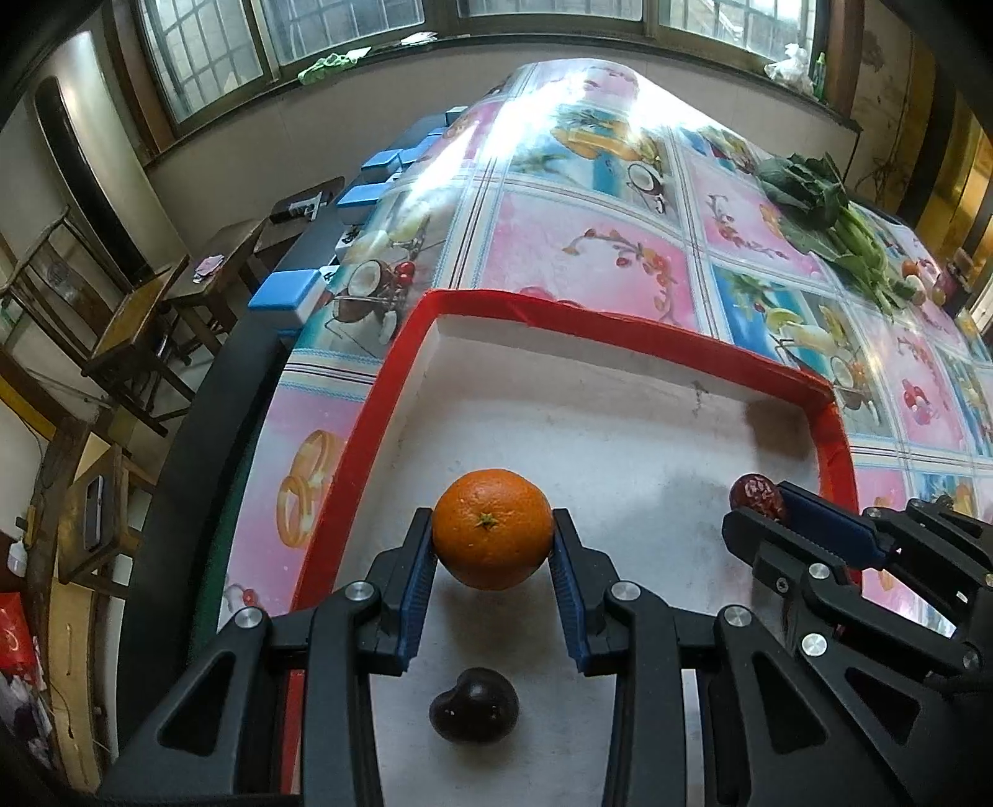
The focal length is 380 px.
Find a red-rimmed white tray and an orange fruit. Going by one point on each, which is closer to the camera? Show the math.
Red-rimmed white tray: at (636, 421), depth ≈ 15.6 cm
Orange fruit: at (491, 525), depth ≈ 9.8 cm
Comparison: 9.8 < 15.6
Answer: orange fruit
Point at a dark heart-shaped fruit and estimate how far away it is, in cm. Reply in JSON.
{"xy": [481, 710], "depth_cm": 9.0}
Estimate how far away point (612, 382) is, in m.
0.164
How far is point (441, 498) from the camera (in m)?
0.109
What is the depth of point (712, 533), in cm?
13.2
